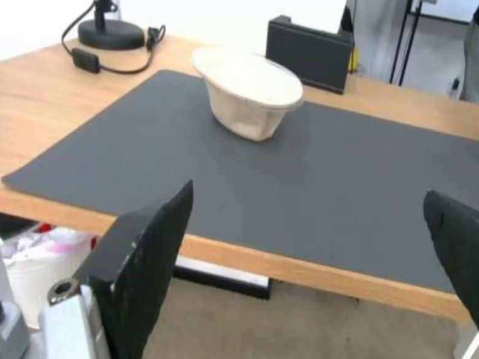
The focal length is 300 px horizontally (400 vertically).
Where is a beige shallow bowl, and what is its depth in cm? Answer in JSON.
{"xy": [254, 103], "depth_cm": 41.1}
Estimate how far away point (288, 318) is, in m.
1.22
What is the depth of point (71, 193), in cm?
33.1
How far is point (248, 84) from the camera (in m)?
0.54
